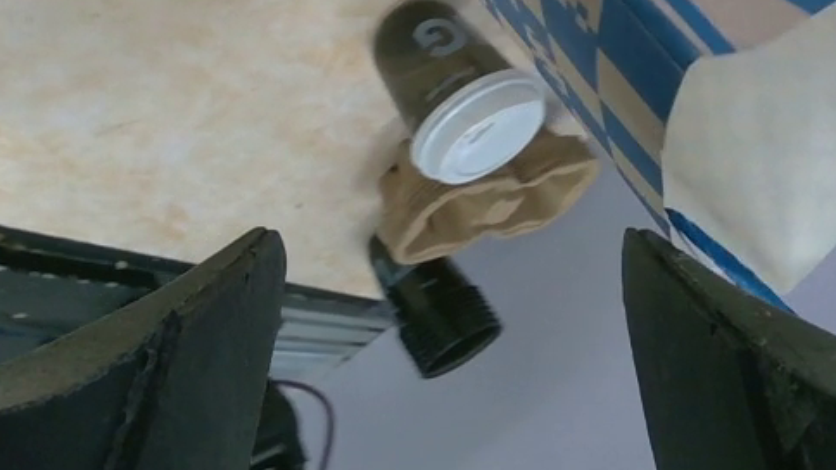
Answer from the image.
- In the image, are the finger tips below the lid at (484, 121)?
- yes
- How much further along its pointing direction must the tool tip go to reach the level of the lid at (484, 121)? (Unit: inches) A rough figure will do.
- 8 inches
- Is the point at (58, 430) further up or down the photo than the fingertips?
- down
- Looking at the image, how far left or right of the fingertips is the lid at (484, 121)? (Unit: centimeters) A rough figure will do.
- right 2 centimeters
